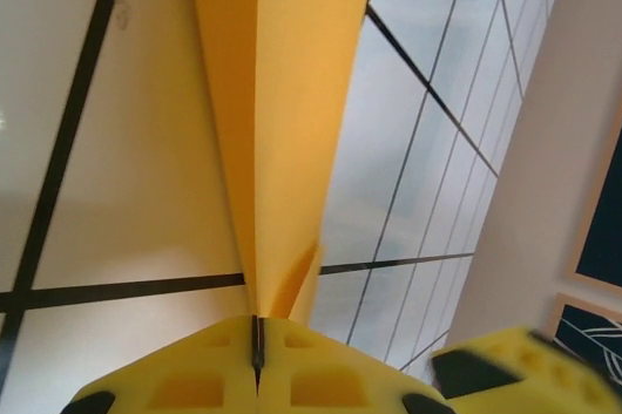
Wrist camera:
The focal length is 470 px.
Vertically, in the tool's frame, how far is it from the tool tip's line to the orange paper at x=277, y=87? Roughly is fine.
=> I'd say 38 mm up.
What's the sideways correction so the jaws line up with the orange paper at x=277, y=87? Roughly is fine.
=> 5 mm right.
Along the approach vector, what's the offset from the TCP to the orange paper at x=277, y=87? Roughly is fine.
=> It's 51 mm.
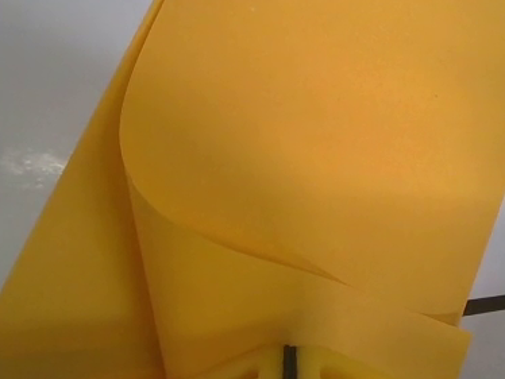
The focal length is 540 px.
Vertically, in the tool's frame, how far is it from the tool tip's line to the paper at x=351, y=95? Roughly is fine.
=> I'd say 42 mm up.
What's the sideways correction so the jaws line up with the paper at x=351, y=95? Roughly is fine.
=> 11 mm right.
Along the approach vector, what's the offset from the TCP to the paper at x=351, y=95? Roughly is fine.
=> It's 26 mm.
